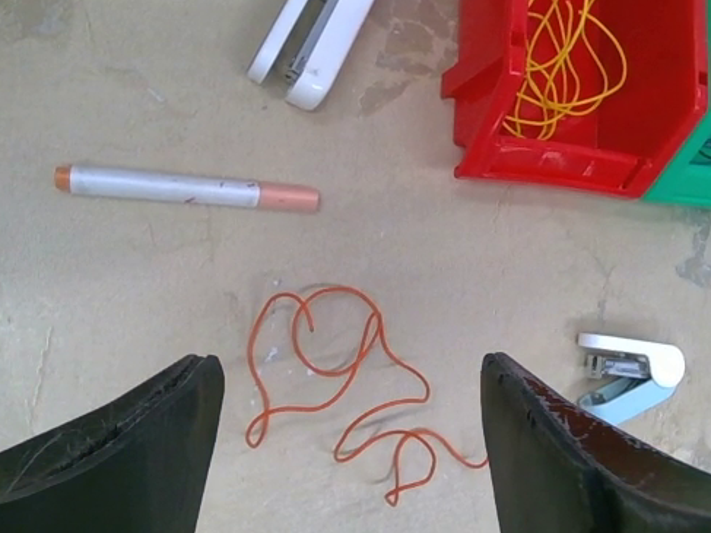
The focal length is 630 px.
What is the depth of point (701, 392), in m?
0.418
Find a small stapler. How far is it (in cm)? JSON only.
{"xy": [629, 370], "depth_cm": 37.5}
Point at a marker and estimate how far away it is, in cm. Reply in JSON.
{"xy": [187, 187], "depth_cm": 30.1}
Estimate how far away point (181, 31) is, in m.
0.313
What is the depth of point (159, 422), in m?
0.105
